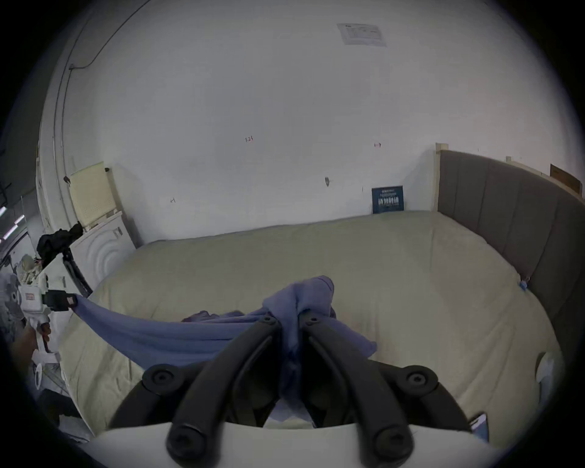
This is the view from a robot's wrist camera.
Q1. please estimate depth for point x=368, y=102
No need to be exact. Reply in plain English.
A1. It's about 61 centimeters away.

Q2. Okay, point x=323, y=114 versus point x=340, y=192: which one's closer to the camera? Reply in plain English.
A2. Closer: point x=323, y=114

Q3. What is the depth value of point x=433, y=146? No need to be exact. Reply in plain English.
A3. Looks like 63 centimeters.

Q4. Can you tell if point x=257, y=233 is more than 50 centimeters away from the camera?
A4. yes

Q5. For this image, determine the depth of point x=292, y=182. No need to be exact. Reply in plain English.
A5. About 84 centimeters.

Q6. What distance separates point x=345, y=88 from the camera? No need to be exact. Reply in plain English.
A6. Its depth is about 59 centimeters.

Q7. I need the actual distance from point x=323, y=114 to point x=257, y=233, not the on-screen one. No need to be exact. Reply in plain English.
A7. About 67 centimeters.

